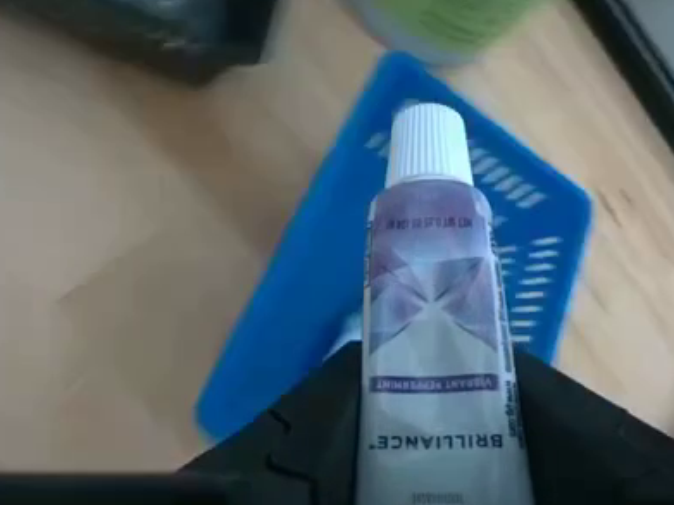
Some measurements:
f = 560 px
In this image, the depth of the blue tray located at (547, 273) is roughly 9.3 inches.
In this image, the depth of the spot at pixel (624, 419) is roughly 2.7 inches.
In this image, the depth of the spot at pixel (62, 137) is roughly 8.6 inches.
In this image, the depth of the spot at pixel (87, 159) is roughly 8.6 inches.
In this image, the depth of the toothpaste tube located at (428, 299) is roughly 3.4 inches.
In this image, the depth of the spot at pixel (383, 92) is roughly 8.5 inches.
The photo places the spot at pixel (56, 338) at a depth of 8.0 inches.
